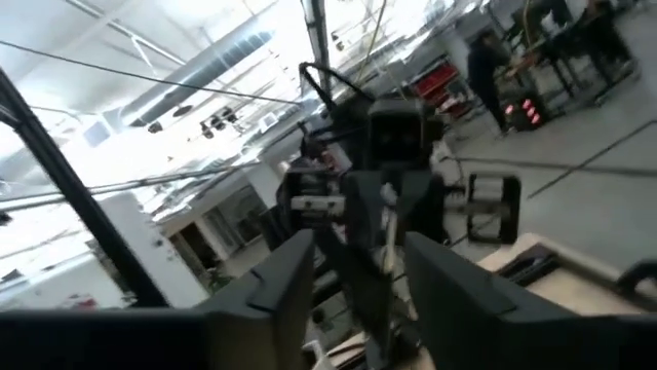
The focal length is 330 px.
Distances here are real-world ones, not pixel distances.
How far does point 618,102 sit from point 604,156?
4.458 ft

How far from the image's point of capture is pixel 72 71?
290.3 cm

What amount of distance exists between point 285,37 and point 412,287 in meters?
4.205

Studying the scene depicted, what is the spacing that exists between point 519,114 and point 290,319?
16.957ft

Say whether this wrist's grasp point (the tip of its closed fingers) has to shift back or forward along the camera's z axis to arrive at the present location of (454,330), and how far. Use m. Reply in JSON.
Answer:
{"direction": "back", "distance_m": 0.038}

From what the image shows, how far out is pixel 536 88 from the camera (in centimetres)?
444.6

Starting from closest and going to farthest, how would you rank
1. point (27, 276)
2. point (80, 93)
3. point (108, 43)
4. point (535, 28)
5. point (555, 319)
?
point (555, 319), point (108, 43), point (80, 93), point (535, 28), point (27, 276)

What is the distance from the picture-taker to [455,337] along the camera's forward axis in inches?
2.80

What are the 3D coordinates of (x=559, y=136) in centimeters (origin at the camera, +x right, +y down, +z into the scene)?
(260.3, -56.9, 371.9)

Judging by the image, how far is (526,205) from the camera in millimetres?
2802

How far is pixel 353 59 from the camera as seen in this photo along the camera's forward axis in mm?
4815

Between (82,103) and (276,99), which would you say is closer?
(82,103)

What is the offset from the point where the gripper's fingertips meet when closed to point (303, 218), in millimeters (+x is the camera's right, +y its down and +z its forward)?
(-33, 9, 186)

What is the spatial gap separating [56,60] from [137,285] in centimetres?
302.0

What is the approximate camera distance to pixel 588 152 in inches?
116.10

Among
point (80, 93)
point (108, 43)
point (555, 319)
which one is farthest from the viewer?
point (80, 93)

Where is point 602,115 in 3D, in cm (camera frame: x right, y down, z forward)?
(291.4, -75.8, 351.7)

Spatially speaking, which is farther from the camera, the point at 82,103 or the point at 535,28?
the point at 535,28

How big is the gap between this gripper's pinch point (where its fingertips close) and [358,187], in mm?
146

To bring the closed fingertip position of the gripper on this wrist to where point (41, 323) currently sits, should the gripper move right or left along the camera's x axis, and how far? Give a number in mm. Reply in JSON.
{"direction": "left", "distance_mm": 40}

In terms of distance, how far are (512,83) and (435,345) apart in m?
5.333

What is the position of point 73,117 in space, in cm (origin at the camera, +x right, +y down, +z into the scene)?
(-264.8, -71.8, 343.1)

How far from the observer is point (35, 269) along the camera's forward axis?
4.374 meters

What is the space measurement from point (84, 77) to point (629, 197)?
440.7 centimetres

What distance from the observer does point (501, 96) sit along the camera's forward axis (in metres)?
4.570

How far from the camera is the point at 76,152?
3.488 metres

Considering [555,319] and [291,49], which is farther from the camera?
[291,49]
